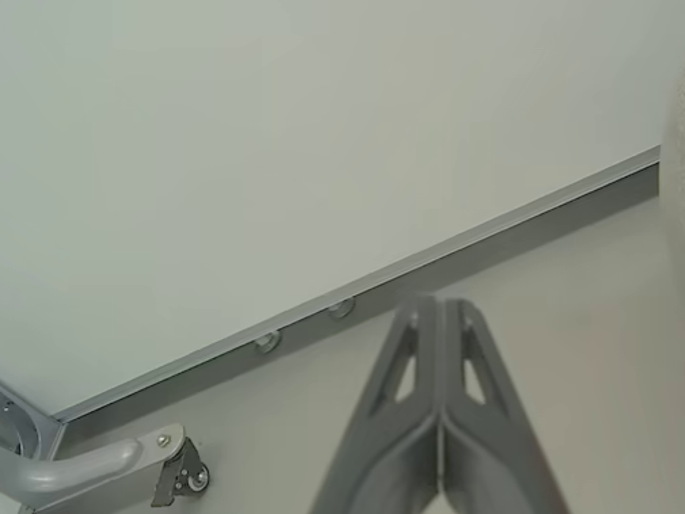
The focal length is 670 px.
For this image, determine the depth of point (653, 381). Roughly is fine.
approximately 57 centimeters
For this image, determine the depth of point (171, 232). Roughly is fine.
approximately 73 centimeters
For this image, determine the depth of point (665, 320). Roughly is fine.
approximately 60 centimeters
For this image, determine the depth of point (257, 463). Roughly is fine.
approximately 77 centimeters
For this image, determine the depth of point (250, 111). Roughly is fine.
approximately 64 centimeters
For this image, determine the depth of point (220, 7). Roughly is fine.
approximately 58 centimeters
